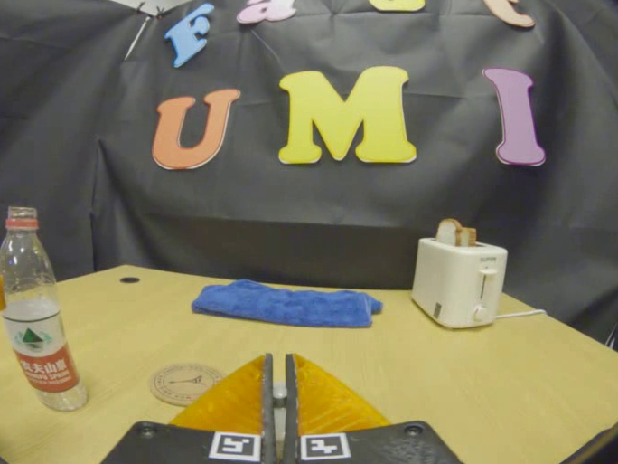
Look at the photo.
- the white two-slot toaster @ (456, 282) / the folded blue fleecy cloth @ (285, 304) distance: 13.1 inches
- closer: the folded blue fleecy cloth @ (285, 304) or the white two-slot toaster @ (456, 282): The white two-slot toaster
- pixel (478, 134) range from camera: 25.0 inches
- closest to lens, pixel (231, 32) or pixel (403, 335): Pixel (403, 335)
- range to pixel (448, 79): 25.6 inches
